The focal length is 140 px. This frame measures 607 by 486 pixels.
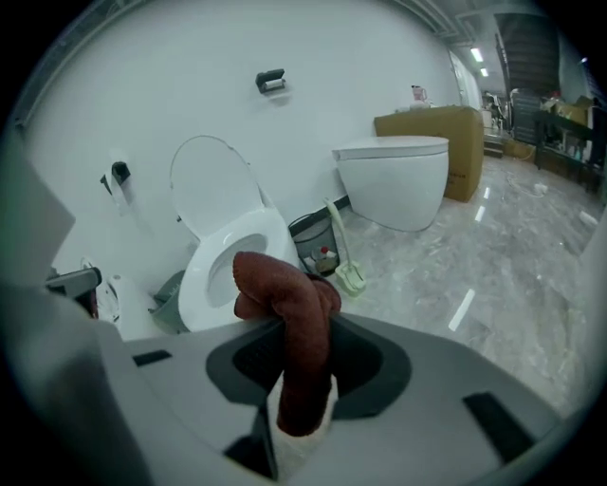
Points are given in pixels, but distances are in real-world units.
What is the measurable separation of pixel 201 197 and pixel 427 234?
114.9 centimetres

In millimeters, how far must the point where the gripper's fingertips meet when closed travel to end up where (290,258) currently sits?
187

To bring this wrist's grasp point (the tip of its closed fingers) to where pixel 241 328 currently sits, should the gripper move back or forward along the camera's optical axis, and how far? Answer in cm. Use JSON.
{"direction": "back", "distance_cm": 3.5}

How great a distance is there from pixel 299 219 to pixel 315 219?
14.4cm

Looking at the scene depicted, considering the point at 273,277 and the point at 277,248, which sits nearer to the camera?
the point at 273,277

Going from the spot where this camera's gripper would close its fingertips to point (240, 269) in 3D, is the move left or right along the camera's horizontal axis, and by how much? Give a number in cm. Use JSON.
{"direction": "left", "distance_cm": 4.4}

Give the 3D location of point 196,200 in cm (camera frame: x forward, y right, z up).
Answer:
(49.4, -47.0, 17.8)

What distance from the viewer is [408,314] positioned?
0.446m

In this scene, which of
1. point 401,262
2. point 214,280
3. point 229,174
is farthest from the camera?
point 401,262

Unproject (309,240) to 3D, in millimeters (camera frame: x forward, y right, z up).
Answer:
(586, 1, 11)

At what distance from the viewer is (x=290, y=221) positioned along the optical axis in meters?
1.103

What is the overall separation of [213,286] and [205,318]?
20.8 cm

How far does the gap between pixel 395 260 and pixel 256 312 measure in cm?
73.1

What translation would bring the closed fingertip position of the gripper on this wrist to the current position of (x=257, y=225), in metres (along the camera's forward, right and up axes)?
(0.375, -0.175, 0.116)

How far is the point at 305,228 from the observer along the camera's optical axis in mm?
1176

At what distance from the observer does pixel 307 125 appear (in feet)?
2.766

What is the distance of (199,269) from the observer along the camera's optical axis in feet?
1.265

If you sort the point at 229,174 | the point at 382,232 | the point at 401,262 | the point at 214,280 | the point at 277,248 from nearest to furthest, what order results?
the point at 277,248, the point at 214,280, the point at 229,174, the point at 401,262, the point at 382,232

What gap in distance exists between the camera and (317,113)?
82.4 centimetres

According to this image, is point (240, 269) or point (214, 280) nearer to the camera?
point (240, 269)

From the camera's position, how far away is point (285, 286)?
0.316ft

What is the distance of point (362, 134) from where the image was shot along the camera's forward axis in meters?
1.026

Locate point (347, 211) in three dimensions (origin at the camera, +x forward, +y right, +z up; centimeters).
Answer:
(119.0, 32.7, 27.6)

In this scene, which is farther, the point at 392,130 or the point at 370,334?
the point at 392,130

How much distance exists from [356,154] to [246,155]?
0.669m

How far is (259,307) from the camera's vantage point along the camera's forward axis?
99 mm

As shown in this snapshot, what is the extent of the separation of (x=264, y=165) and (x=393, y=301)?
1042 mm
